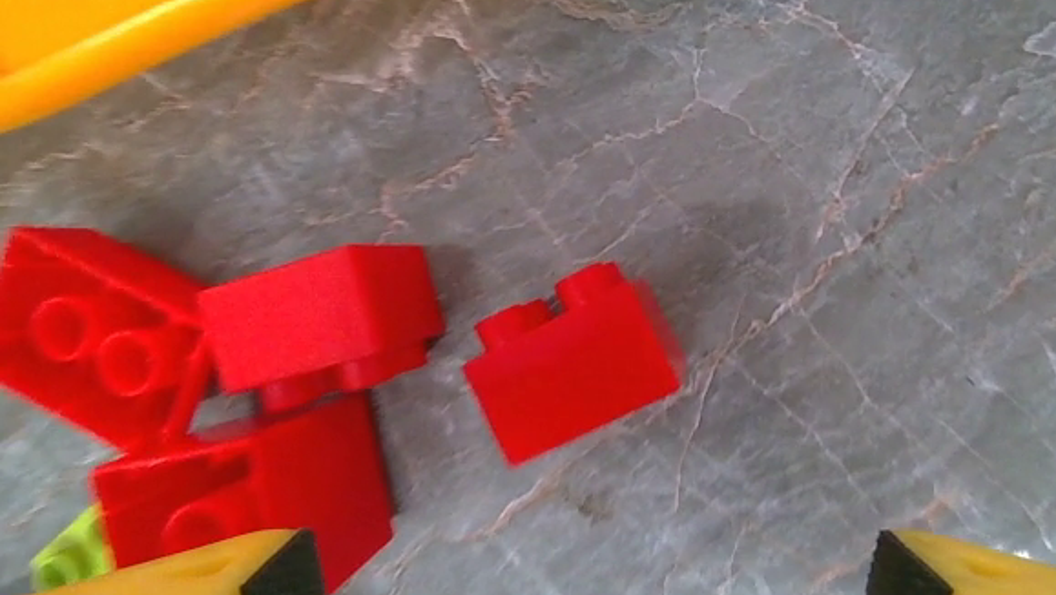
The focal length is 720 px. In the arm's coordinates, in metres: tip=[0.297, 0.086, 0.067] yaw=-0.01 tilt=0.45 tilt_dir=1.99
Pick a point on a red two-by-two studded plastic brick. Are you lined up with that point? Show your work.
Red two-by-two studded plastic brick: pixel (553, 378)
Where the gripper would land: (645, 455)
Error right in the image ≈ -0.011 m
Error up in the image ≈ 0.021 m
Image right, in the arm's axes = (cos(yaw), sin(yaw)) = (cos(-0.01), sin(-0.01)) = (1.000, -0.010)
Image up, in the arm's axes = (-sin(yaw), cos(yaw)) = (0.010, 1.000)
Move = error right × image right + error up × image up = -0.011 × (1.000, -0.010) + 0.021 × (0.010, 1.000) = (-0.011, 0.021) m
New position = tip + move = (0.297, 0.086) + (-0.011, 0.021) = (0.286, 0.107) m
Length of the move = √((-0.011)² + 0.021²) = 0.024 m
Lined up (within 0.02 m)? 0.024 ≥ 0.02, so no
